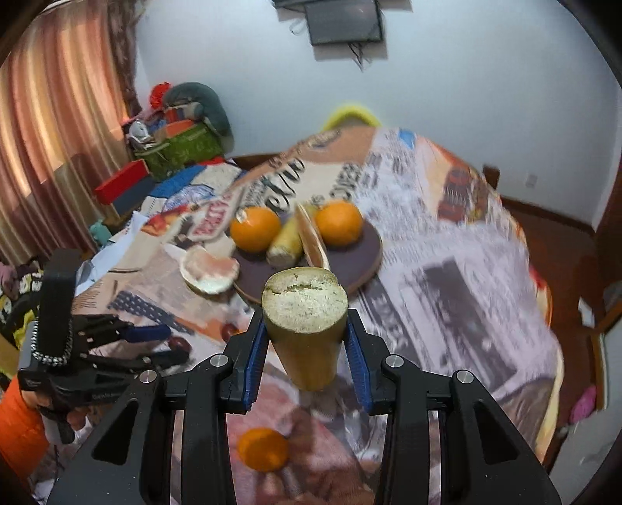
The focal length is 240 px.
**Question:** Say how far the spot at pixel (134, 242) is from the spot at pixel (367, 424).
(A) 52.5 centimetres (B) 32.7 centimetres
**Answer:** A

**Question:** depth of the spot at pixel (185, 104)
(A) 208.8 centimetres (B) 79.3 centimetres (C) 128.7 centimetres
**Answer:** C

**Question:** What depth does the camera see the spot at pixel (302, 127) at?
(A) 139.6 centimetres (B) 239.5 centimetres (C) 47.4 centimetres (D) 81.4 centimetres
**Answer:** A

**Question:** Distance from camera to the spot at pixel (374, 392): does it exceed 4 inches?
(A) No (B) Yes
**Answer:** A

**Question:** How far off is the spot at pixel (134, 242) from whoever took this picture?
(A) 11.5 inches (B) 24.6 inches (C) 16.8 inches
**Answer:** C

